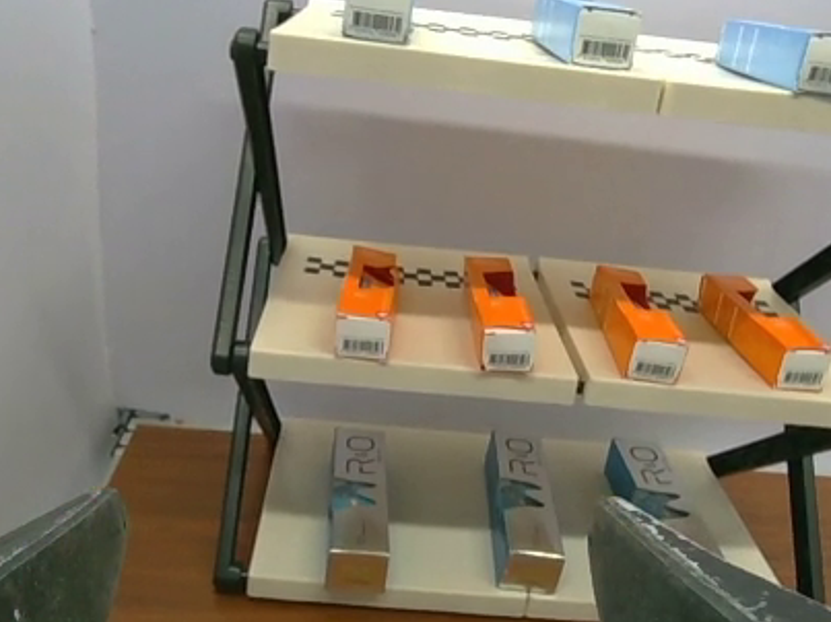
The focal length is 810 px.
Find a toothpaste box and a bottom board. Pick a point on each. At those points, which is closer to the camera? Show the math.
Toothpaste box: at (378, 1), depth ≈ 44.1 cm
Bottom board: at (442, 571), depth ≈ 67.3 cm
Comparison: 44.1 < 67.3
Closer to the camera: toothpaste box
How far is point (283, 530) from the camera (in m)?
0.698
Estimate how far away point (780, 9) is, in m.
0.718
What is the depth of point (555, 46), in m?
0.504
